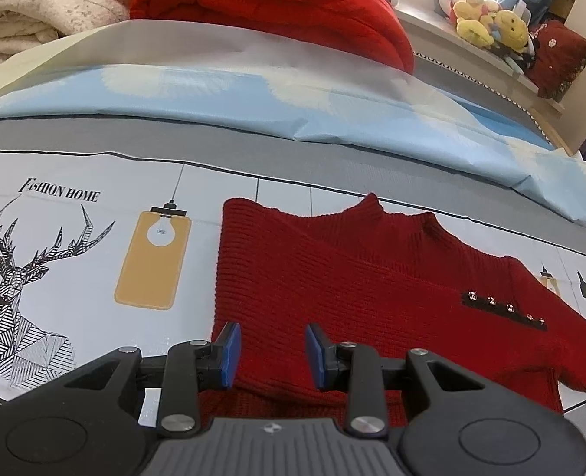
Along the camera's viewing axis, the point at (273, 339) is 10.1 in out.
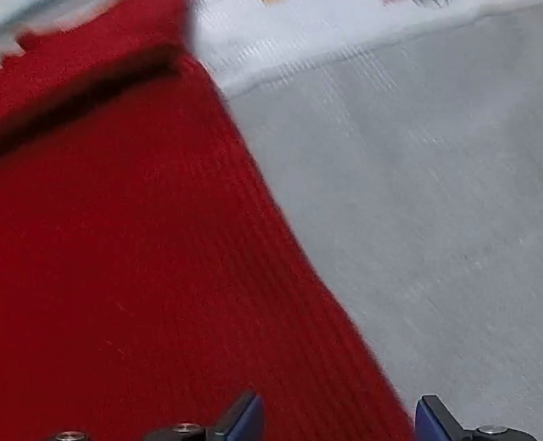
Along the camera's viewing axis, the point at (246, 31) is 17.0 in out.
